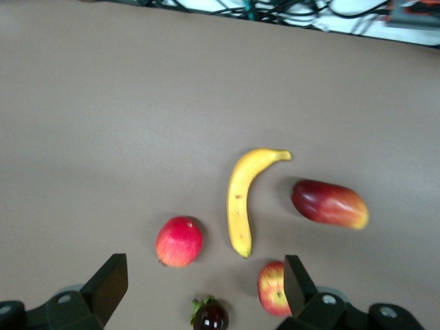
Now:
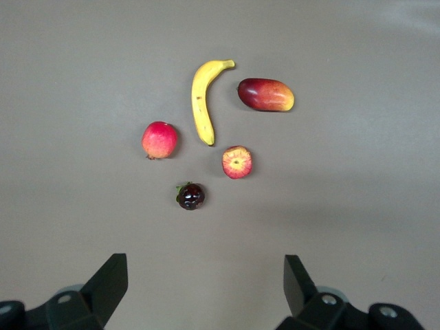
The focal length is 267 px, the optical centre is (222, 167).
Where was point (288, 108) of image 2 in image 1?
[359, 227]
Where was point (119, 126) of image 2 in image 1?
[131, 210]
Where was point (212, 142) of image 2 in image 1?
[247, 254]
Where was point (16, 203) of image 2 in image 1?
out of view
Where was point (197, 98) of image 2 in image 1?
[236, 197]
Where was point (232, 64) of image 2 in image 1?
[288, 157]
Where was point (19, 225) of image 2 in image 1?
out of view
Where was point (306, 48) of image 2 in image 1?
[390, 146]
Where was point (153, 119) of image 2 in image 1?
[175, 209]
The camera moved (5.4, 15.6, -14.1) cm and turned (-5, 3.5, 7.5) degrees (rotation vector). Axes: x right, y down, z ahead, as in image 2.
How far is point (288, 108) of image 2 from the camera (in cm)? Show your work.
In image 1: (359, 227)
Lens distortion: small
Corrected for the turn = (359, 227) rotated by (5, -3.5, -7.5) degrees = (342, 185)
Disparity in y = 185 - 108 = 77 px
Pixels from centre = 185 - 167 = 18 px
Depth = (focal length · move down - pixels from centre · move ahead) / disparity = (267 · 15.6 - 18 · (-14.1)) / 77 = (4165.2 - (-253.8)) / 77 = 4419 / 77 = 57.4 cm
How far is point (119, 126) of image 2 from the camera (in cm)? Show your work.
In image 1: (131, 210)
Lens distortion: small
Corrected for the turn = (131, 210) rotated by (5, -3.5, -7.5) degrees = (119, 200)
Disparity in y = 200 - 126 = 74 px
Pixels from centre = 200 - 167 = 33 px
Depth = (focal length · move down - pixels from centre · move ahead) / disparity = (267 · 15.6 - 33 · (-14.1)) / 74 = (4165.2 - (-465.3)) / 74 = 4630.5 / 74 = 62.6 cm
